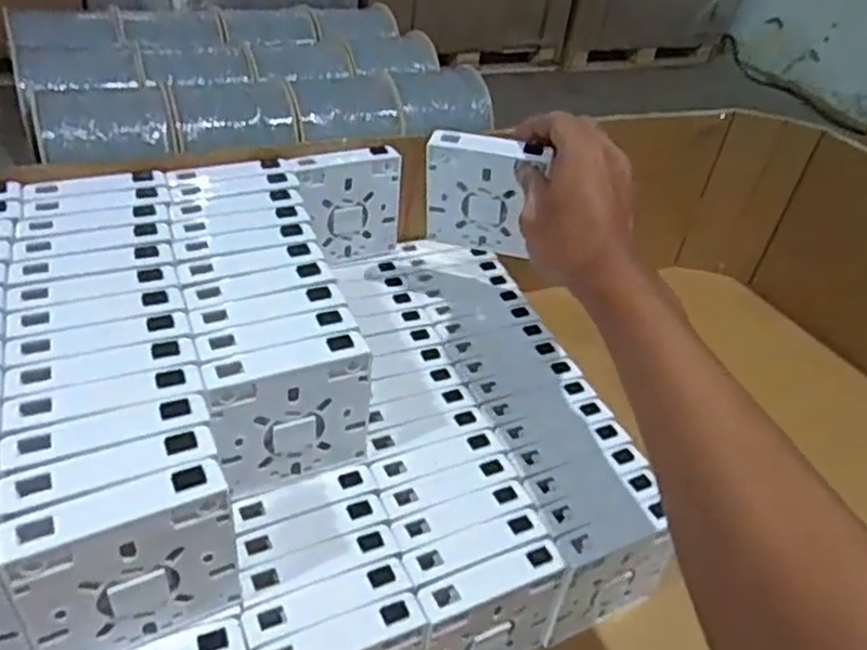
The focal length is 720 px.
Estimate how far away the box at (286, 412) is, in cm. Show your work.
Edges: (211, 432), (370, 388)
Real size ~ 9.0 cm
Apparent size = sqrt((370 - 211)**2 + (432 - 388)**2) = 165 px
Depth = focal length * real size / apparent size = 720 * 9.0 / 165 = 39.3 cm
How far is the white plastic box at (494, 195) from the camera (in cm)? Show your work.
Edges: (426, 145), (548, 171)
Real size ~ 9.0 cm
Apparent size = sqrt((548 - 426)**2 + (171 - 145)**2) = 125 px
Depth = focal length * real size / apparent size = 720 * 9.0 / 125 = 51.8 cm
